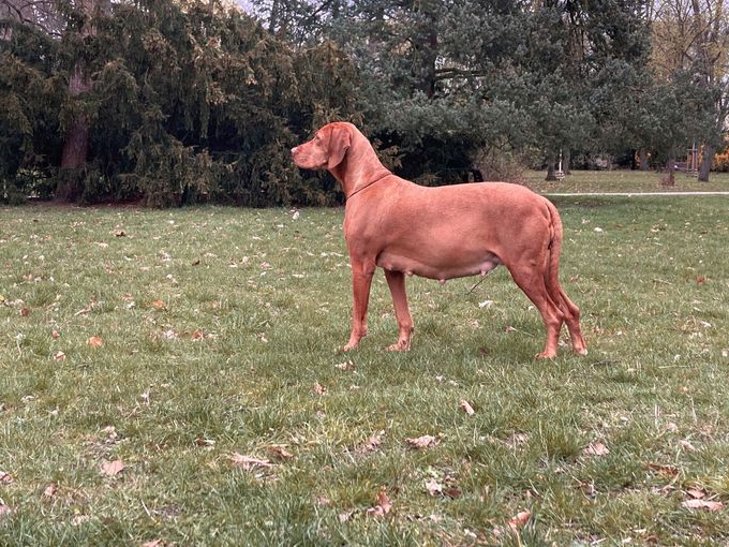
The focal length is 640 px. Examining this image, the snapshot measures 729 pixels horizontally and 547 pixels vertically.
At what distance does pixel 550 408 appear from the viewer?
3658 mm

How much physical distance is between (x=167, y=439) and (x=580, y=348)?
3.13 meters

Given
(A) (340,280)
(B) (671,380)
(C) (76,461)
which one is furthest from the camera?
(A) (340,280)

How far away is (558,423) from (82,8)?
18490mm

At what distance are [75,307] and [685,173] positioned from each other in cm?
5003

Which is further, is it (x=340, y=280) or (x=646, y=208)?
(x=646, y=208)

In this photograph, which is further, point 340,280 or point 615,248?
point 615,248

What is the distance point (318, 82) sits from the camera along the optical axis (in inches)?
720

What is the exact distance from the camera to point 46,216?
1512 cm

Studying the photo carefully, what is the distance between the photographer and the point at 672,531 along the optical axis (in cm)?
245

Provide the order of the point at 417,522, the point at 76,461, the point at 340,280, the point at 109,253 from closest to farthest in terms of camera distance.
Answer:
the point at 417,522 < the point at 76,461 < the point at 340,280 < the point at 109,253

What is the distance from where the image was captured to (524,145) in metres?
17.1

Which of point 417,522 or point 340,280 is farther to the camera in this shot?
point 340,280

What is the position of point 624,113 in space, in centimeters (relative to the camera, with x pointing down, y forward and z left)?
(-430, 1727, -698)

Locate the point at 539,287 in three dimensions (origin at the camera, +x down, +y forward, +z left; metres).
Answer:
(0.11, 4.71, -1.28)

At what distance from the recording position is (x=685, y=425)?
3.44 metres

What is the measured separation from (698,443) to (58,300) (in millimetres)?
5951

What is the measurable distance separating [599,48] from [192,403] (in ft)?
58.5

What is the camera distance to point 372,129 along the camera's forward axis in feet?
60.5

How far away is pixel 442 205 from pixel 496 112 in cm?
1230

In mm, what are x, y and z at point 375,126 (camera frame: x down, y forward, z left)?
(-4223, 18422, -322)

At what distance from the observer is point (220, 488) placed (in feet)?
9.31

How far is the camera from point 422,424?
3.51 metres
